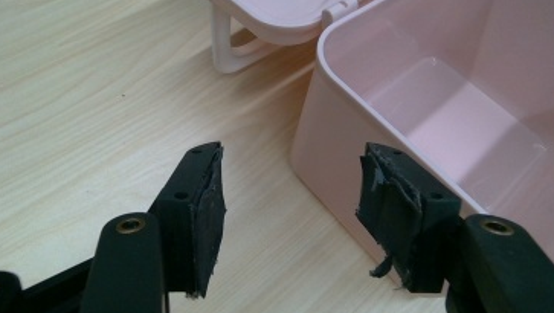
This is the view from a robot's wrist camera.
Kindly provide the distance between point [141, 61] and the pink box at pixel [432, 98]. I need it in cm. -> 27.7 cm
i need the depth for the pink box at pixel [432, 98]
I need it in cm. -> 31.9 cm
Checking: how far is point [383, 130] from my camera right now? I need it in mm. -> 150 mm
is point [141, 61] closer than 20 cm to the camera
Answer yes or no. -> no
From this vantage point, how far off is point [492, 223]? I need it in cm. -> 7.1 cm
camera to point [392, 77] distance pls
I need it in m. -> 0.321 m
